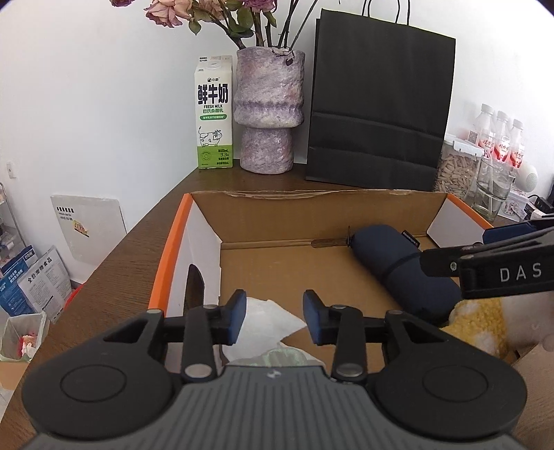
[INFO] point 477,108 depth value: 0.42 meters
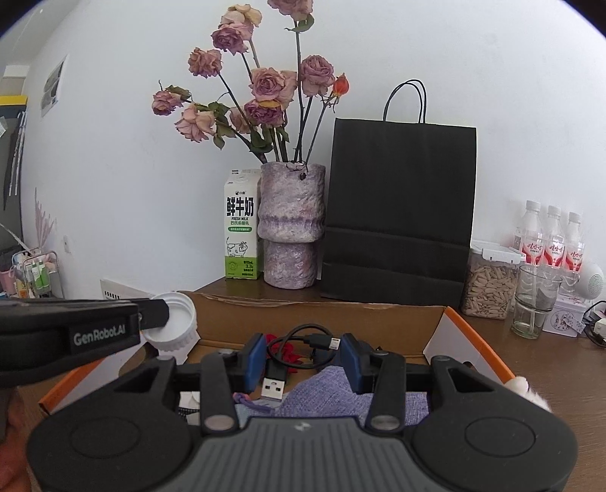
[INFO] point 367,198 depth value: 0.46 meters
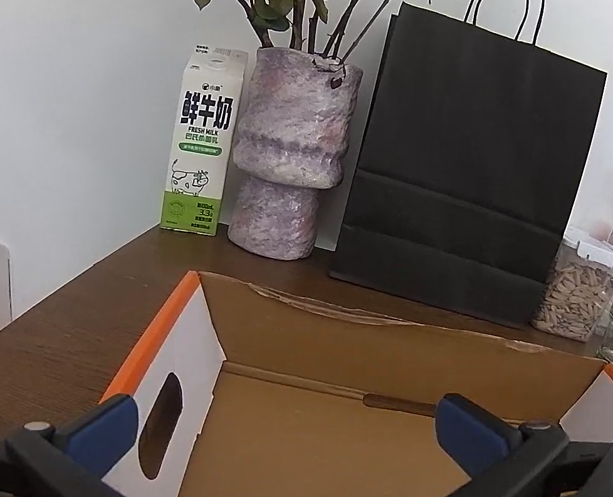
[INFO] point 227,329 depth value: 0.32 meters
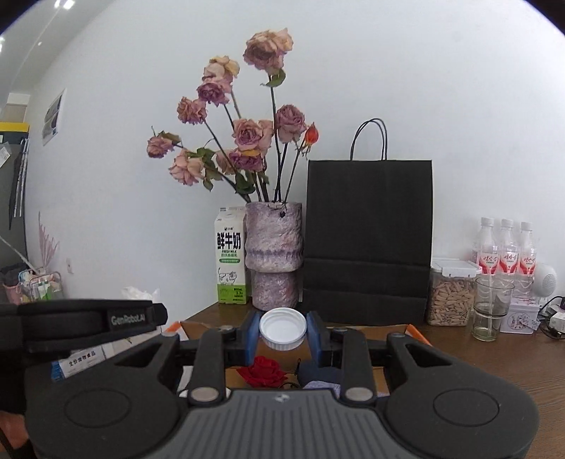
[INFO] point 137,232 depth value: 0.85 meters
